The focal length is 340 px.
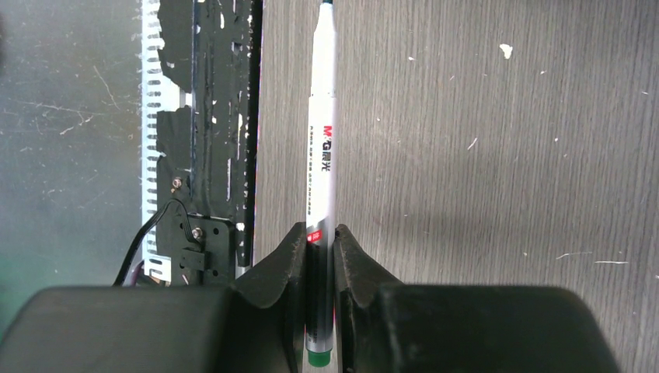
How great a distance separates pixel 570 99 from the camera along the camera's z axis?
0.702 feet

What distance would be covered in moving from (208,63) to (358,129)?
15.8cm

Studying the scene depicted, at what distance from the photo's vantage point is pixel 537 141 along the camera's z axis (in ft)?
0.730

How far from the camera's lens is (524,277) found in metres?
0.232

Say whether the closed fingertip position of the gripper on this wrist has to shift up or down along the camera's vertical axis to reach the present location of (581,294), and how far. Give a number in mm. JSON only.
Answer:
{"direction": "down", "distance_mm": 51}

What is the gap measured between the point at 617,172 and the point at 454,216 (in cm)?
10.1

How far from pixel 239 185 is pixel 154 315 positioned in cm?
28.3

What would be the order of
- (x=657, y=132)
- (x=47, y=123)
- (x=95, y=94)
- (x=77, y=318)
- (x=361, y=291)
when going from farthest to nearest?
(x=47, y=123), (x=95, y=94), (x=657, y=132), (x=361, y=291), (x=77, y=318)

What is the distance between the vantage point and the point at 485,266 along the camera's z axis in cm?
24.0

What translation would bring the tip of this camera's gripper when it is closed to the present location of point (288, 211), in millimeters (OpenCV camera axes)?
(-29, 0, 144)

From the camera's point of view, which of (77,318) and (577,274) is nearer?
(77,318)

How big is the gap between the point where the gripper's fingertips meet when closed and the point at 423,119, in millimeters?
142

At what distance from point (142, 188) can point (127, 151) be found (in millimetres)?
43

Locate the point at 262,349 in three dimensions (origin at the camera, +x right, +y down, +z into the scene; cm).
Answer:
(-1.0, 2.6, 5.5)

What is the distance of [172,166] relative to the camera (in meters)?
0.331

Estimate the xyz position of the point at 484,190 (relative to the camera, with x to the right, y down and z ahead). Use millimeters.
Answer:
(112, 0, 237)

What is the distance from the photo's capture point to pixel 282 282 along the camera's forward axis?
84 millimetres

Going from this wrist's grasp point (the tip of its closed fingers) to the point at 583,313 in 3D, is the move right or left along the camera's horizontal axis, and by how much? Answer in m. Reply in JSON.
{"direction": "right", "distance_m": 0.028}

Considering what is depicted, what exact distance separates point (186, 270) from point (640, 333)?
0.355m

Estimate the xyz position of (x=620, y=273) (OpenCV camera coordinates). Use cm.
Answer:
(18.8, 5.3, 21.2)

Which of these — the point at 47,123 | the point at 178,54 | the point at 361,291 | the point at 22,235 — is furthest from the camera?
the point at 22,235

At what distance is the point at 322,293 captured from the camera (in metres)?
0.117

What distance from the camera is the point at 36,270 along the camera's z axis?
0.427m

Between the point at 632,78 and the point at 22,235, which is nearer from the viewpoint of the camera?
the point at 632,78

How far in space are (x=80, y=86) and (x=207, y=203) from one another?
21.0 cm

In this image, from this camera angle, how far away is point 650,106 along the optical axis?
20.0 centimetres
